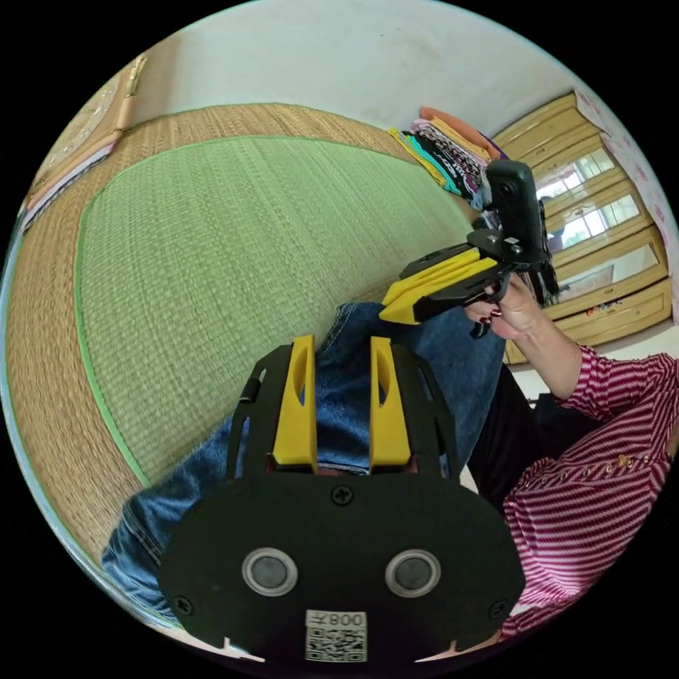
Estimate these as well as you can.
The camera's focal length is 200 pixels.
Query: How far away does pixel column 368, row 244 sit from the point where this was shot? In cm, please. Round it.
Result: 30
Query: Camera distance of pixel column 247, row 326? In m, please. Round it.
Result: 0.19
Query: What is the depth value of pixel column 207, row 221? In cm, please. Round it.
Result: 18
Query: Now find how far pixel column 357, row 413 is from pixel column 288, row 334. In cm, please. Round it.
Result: 11
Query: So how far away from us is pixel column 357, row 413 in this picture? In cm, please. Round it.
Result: 19
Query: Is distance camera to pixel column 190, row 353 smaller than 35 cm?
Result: yes
